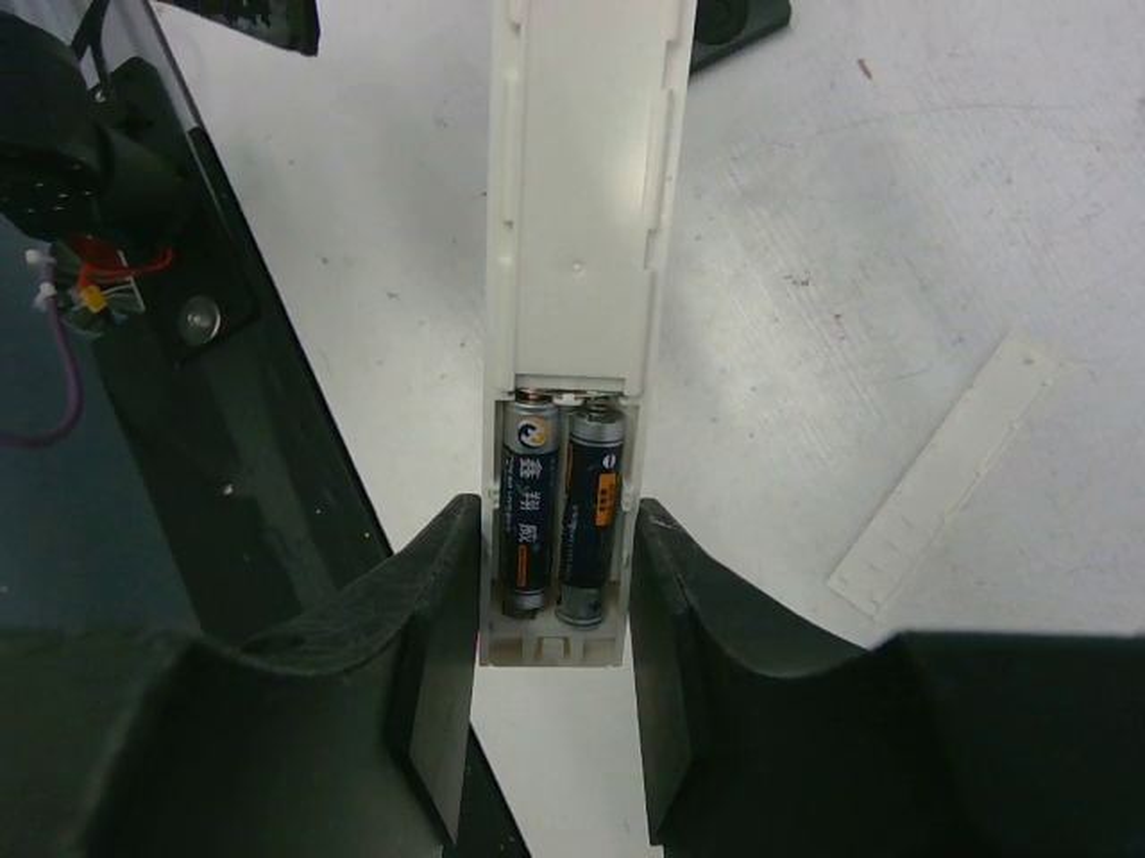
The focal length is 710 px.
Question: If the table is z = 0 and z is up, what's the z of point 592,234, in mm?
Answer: 265 mm

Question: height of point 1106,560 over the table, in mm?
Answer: 0 mm

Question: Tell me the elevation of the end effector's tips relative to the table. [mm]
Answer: 225 mm

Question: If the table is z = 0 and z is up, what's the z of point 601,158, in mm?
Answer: 269 mm

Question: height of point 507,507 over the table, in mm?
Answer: 252 mm

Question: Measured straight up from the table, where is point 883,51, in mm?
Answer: 0 mm

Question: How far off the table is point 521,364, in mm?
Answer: 260 mm

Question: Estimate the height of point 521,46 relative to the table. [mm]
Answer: 279 mm

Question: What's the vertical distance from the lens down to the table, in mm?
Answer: 370 mm

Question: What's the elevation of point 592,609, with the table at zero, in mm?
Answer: 238 mm

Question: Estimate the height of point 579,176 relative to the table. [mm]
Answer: 269 mm

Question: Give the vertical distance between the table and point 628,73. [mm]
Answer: 271 mm

